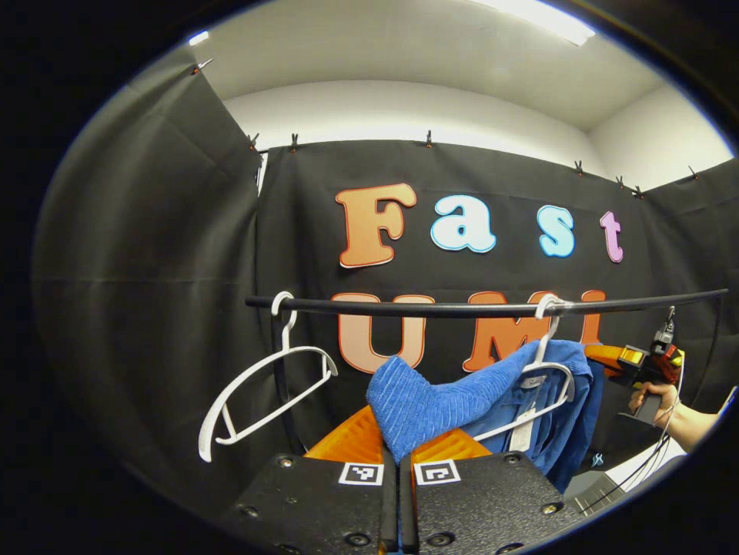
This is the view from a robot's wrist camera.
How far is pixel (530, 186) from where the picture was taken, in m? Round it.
It's roughly 0.76m from the lens.

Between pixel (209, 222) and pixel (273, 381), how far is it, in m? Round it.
About 0.59m.

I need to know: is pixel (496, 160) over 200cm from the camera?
no

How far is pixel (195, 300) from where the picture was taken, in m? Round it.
I'd say 0.51m.

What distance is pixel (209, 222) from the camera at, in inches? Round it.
Pixel (209, 222) sits about 23in away.

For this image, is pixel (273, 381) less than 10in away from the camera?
no

